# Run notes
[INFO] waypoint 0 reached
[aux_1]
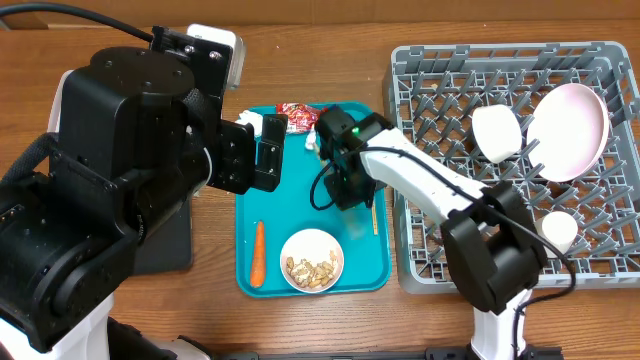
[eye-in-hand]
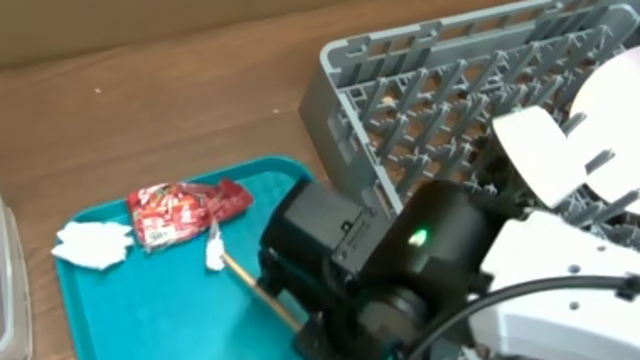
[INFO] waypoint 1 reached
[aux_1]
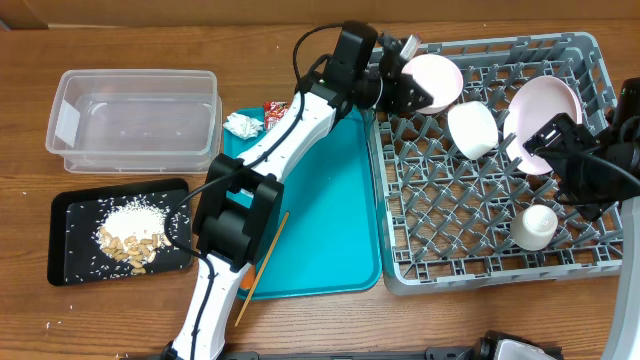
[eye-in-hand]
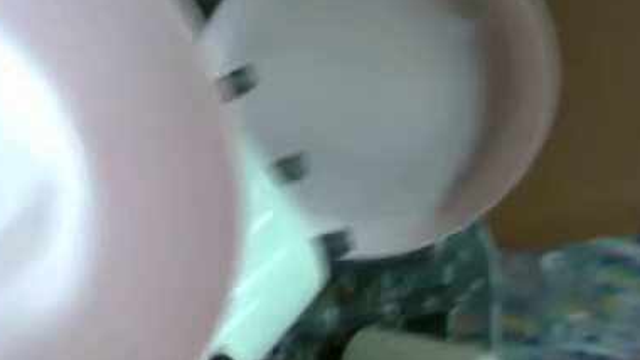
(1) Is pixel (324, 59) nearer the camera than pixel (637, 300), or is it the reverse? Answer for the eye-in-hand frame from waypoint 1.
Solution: Pixel (324, 59)
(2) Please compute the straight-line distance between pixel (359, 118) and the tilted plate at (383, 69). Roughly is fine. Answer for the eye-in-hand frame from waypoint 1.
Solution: 3cm
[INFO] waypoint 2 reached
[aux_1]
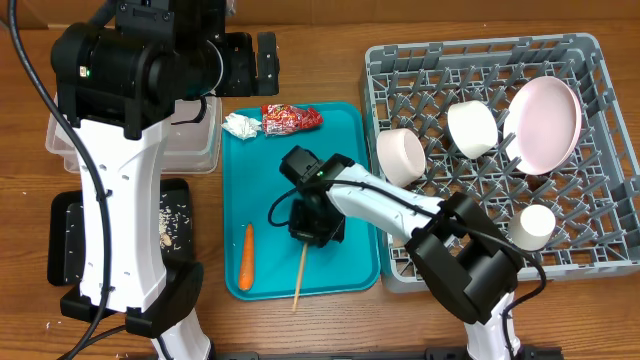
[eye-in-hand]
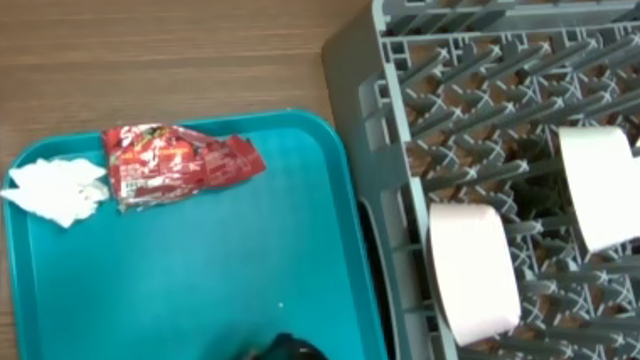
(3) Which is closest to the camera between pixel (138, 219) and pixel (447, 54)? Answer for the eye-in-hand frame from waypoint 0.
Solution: Pixel (138, 219)
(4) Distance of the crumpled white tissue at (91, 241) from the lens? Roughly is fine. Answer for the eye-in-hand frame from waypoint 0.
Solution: 54cm
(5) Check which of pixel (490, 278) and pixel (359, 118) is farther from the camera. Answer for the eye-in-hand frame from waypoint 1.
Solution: Pixel (490, 278)
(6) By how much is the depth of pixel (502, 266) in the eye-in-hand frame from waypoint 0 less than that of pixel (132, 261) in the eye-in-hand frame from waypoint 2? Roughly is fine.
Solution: 18cm
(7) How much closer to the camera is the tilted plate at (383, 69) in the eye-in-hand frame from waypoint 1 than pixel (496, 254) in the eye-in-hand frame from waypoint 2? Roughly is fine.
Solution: 10cm
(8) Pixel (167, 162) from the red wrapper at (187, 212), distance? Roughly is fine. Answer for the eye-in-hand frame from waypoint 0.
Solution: 9cm
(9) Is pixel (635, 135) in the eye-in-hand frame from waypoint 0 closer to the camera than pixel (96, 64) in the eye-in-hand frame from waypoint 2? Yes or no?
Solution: No
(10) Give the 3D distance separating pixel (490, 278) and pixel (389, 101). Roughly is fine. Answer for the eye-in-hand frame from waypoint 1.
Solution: 29cm
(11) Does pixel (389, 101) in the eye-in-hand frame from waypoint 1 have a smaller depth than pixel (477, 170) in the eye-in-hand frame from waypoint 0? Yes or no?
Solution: Yes
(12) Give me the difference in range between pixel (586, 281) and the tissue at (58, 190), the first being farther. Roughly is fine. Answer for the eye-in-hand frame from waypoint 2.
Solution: 15cm
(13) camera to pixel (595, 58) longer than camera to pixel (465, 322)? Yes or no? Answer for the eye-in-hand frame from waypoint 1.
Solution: Yes
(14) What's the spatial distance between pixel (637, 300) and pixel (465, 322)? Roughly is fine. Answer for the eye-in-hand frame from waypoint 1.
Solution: 41cm
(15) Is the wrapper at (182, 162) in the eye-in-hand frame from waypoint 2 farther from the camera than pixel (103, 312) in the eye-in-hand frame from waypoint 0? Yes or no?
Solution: No
